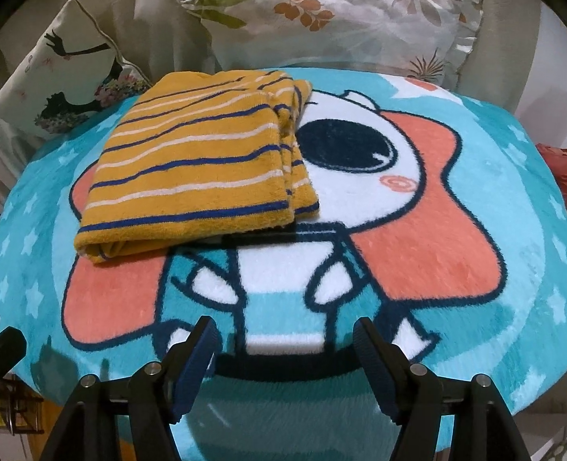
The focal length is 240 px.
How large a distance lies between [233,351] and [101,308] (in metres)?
0.132

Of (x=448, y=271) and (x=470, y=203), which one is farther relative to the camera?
(x=470, y=203)

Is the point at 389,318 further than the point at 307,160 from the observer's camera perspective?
No

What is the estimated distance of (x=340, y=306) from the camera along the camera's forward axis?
0.521 ft

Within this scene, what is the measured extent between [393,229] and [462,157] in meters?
0.162

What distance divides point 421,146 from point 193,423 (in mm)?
343

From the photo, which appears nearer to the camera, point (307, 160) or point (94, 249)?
point (94, 249)

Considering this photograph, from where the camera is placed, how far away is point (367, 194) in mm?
205

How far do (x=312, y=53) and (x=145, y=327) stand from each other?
42.6 cm

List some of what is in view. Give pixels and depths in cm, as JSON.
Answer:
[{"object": "rug", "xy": [407, 229], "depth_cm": 18.6}]

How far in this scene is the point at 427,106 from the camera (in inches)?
10.94

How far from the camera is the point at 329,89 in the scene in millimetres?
303

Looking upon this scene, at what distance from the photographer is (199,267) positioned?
7.06 inches

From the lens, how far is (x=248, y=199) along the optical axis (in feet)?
0.510

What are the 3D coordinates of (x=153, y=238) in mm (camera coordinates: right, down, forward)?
(-96, 4, 161)

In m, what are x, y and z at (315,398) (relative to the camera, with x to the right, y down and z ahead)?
(0.020, 0.107, 0.127)

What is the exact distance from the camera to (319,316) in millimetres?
156

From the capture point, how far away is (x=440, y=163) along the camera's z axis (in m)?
0.224
